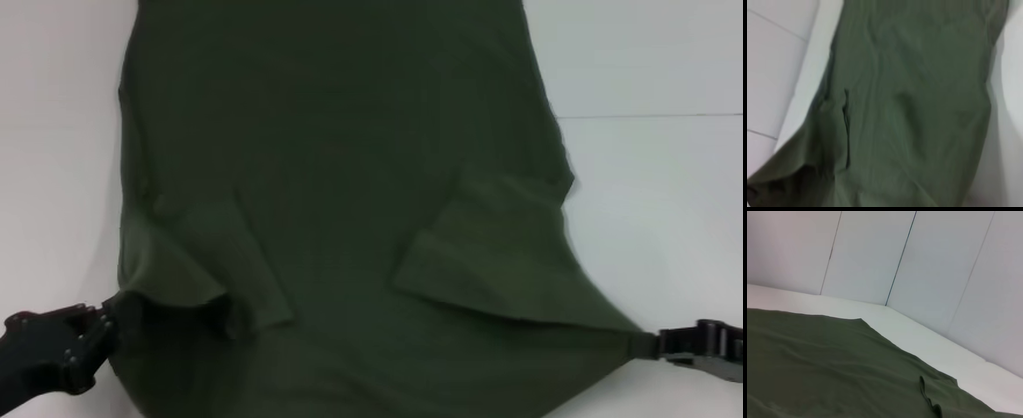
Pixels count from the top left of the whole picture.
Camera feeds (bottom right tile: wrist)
Operator: What distance is the surface at (831, 289) from the camera at?
A) 113.2 centimeters
B) 62.5 centimeters
Robot: A
Operator: the depth at the shirt at pixel (833, 362)?
A) 25.5 centimeters
B) 52.3 centimeters
C) 12.4 centimeters
Robot: B
Operator: Say the depth of the surface at (962, 310).
A) 108.1 centimeters
B) 207.2 centimeters
C) 397.0 centimeters
Robot: A
Operator: Give me the range from the camera to the surface at (904, 238).
A) 404.2 centimeters
B) 189.4 centimeters
C) 129.6 centimeters
D) 276.7 centimeters
Robot: C
Operator: Which has the larger distance to the camera, the surface at (783, 323) or the surface at (914, 238)?
A) the surface at (914, 238)
B) the surface at (783, 323)
Robot: A
Operator: Could you estimate how far the surface at (790, 350) is from the camera?
A) 29.0 centimeters
B) 51.1 centimeters
Robot: B
Operator: How far is the surface at (892, 372) from me, looking through this camera?
A) 28.0 centimeters
B) 14.1 centimeters
C) 55.9 centimeters
Robot: C
